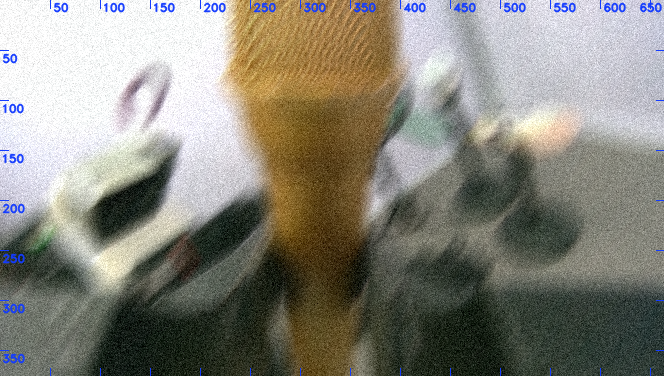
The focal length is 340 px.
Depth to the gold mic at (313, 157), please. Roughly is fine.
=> 9 cm
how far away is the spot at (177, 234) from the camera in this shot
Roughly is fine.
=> 20 cm
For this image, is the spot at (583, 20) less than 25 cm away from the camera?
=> No
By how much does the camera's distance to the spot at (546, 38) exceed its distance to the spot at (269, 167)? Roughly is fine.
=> 54 cm
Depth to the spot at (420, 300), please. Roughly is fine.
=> 7 cm
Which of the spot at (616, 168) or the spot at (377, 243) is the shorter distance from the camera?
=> The spot at (377, 243)
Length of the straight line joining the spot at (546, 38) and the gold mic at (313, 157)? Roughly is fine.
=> 75 cm
